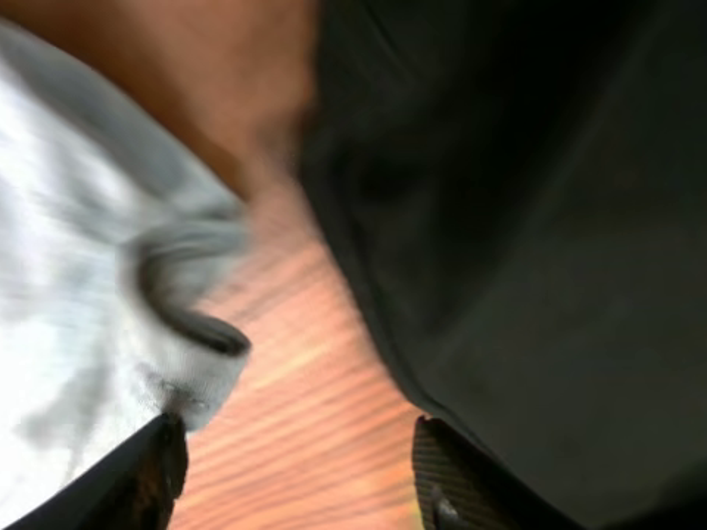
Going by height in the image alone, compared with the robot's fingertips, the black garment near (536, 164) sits higher.
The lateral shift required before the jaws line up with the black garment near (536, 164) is 5.3 cm right.
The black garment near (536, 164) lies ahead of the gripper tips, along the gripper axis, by 3.5 cm.
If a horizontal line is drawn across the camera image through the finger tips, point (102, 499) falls below it.
